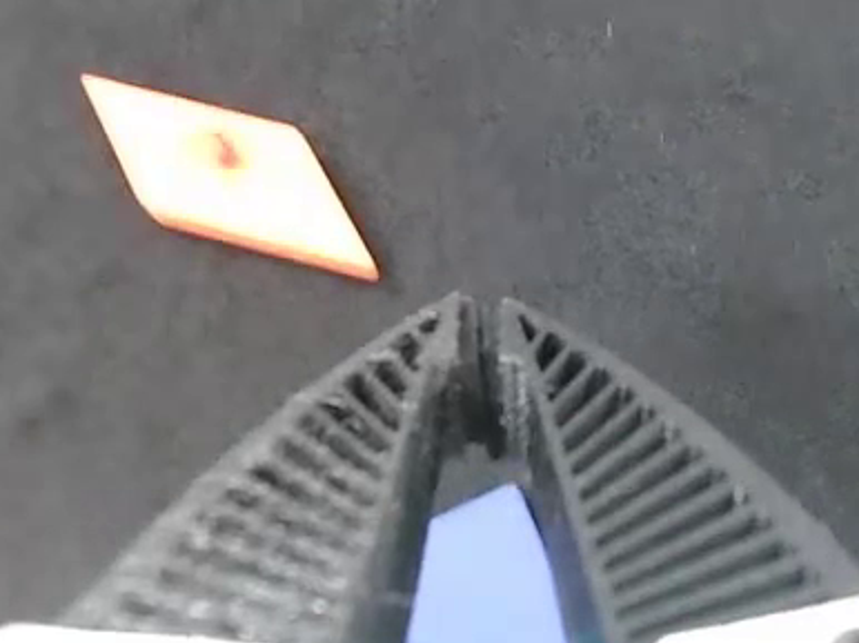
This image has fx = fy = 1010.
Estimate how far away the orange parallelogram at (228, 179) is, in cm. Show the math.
Real size ~ 2.7 cm
Opposite edges: (213, 240), (246, 115)
Apparent size = sqrt((246 - 213)**2 + (240 - 115)**2) = 129 px
Distance = focal length * real size / apparent size = 1010 * 2.7 / 129 = 21.1 cm
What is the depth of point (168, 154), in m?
0.211
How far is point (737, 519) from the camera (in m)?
0.092
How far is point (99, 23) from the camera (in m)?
0.235
